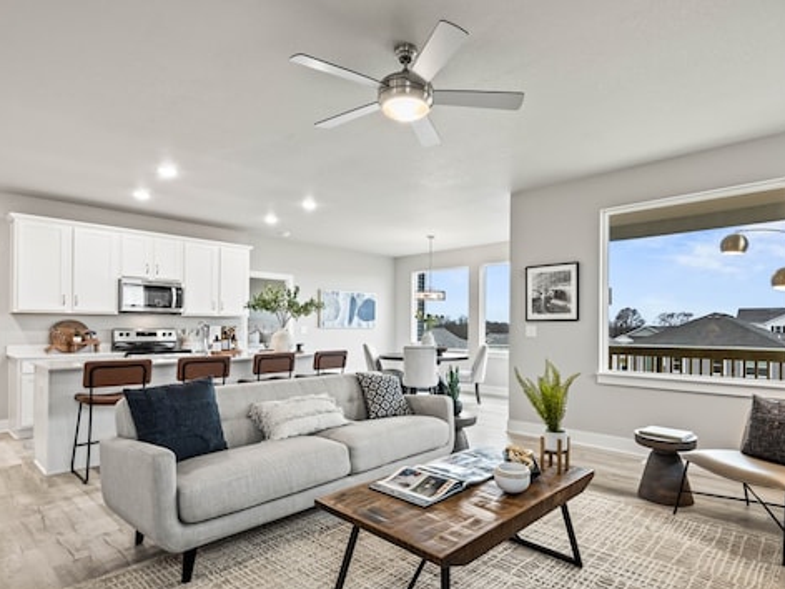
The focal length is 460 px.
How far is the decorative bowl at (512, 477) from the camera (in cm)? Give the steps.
Endpoints: (493, 477), (531, 477)
True size: about 16.7 cm
Size in pixels = 531 - 493 = 38 px
Distance from the camera = focal length * true size / size in pixels = 460 * 16.7 / 38 = 202.2 cm
